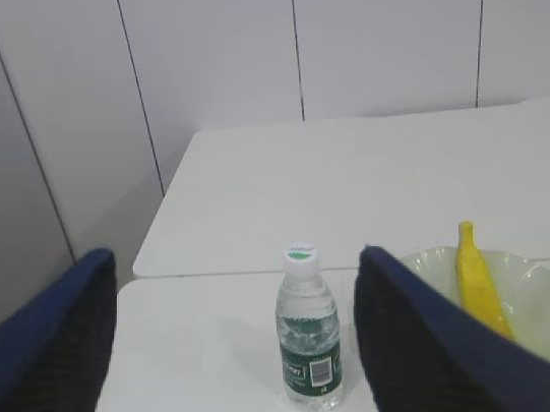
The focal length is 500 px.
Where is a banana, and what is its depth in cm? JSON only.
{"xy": [481, 275], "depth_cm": 57.9}
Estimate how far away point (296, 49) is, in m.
1.157
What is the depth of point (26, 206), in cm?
133.1
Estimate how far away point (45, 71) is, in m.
1.255
